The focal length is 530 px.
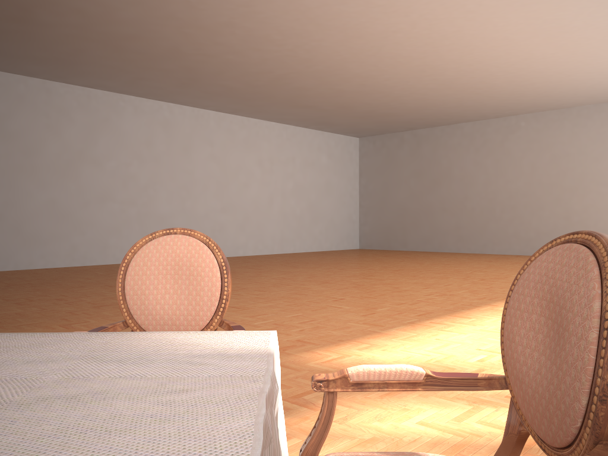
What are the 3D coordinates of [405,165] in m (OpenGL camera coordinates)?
(3.41, 2.31, -17.63)

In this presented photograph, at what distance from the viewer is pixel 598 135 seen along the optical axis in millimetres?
13614

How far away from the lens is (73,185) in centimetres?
1162

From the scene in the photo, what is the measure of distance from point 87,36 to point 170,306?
825cm

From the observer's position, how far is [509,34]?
8.55 metres

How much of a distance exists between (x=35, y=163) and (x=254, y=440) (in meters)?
11.9

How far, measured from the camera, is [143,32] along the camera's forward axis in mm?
8438

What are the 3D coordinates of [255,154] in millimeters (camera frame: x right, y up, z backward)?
(-1418, 2354, -15429)

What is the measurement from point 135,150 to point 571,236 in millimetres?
12717

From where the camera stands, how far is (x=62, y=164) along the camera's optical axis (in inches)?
450

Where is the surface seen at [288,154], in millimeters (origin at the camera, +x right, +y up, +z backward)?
(-490, 2484, -16400)

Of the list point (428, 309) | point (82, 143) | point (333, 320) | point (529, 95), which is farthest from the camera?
point (529, 95)

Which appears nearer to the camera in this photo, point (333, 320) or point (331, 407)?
point (331, 407)

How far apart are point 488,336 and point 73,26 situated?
754 cm

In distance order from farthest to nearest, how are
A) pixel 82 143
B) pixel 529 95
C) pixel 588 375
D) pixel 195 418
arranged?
pixel 529 95
pixel 82 143
pixel 588 375
pixel 195 418

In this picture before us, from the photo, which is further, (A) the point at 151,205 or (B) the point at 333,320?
(A) the point at 151,205

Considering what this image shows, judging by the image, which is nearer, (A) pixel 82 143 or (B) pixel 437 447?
(B) pixel 437 447

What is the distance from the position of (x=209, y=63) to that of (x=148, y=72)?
1.50 m

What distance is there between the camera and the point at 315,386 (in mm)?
1166

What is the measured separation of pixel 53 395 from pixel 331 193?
56.4ft

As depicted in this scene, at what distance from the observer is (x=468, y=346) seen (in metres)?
4.02

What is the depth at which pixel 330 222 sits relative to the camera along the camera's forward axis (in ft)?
58.7

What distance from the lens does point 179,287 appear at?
177cm
